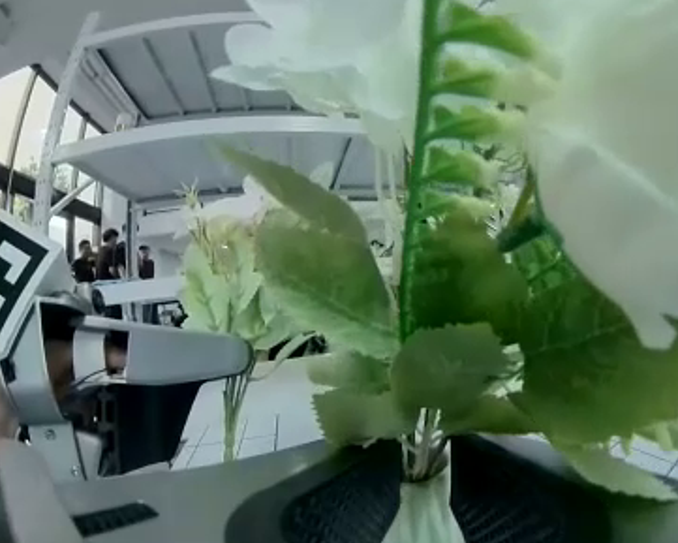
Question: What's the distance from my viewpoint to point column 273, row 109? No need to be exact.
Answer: Its depth is about 1365 mm.

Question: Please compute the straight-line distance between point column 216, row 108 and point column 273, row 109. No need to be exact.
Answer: Straight line: 275 mm.

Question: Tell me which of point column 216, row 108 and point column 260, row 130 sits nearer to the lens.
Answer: Point column 260, row 130 sits closer.

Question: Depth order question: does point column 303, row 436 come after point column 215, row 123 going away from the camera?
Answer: nope

